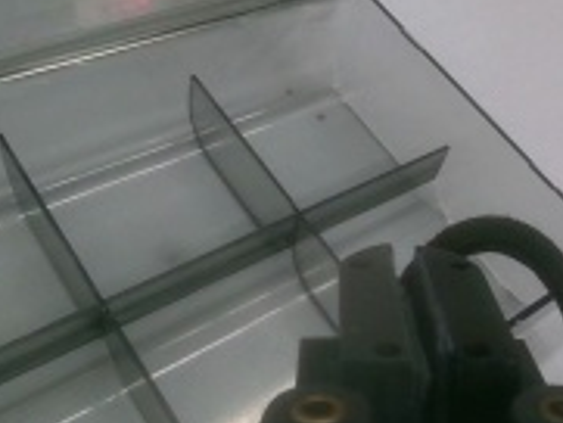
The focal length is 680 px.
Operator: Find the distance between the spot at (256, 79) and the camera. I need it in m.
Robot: 0.237 meters.
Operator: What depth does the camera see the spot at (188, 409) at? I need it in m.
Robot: 0.178 meters.
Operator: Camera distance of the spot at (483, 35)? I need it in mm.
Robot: 296 millimeters.
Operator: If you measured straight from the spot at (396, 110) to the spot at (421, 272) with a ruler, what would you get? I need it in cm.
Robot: 14.2 centimeters.
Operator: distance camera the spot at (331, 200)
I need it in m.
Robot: 0.197 meters.
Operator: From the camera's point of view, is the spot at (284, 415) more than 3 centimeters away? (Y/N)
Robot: Y.
